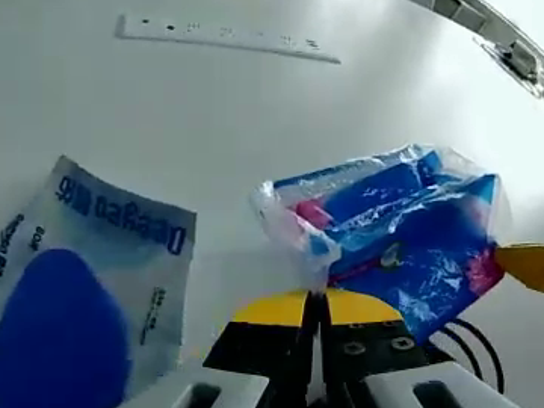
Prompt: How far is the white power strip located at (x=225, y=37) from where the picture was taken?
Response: 0.338 m

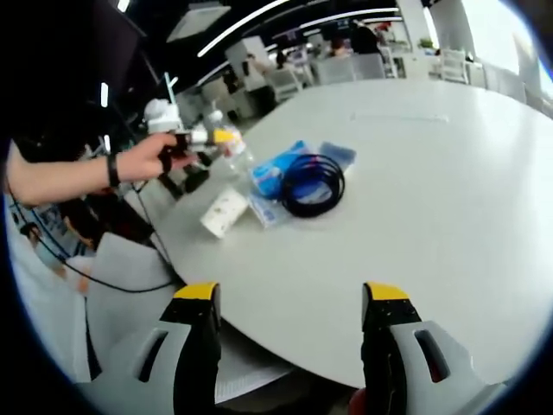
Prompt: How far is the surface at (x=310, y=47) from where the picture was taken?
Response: 2.698 m

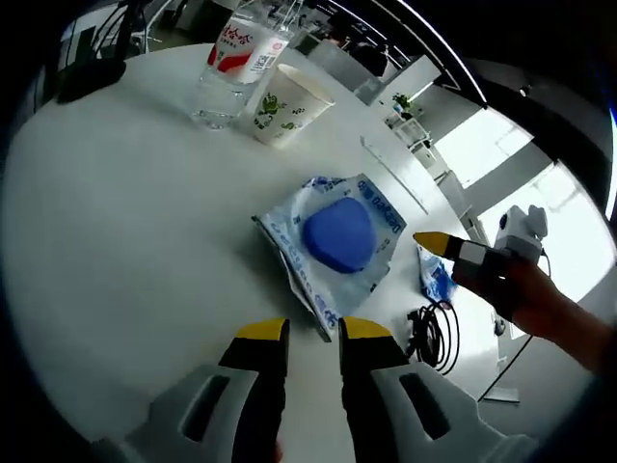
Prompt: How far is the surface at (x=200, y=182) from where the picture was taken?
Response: 0.139 m

